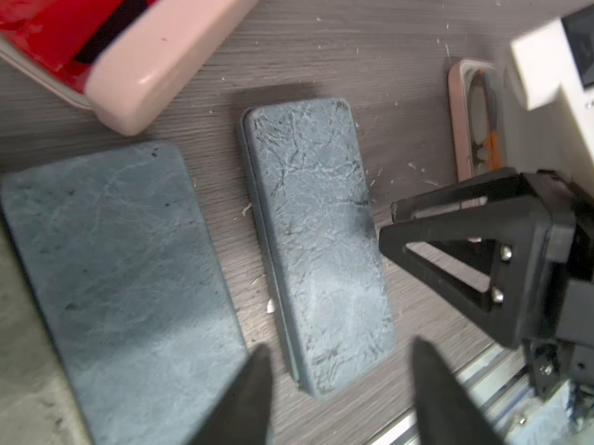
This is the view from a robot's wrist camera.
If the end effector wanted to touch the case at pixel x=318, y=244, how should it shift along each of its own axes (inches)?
0.4 in to the left, 0.8 in down and 3.3 in forward
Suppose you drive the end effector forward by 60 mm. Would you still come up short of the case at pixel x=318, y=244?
yes
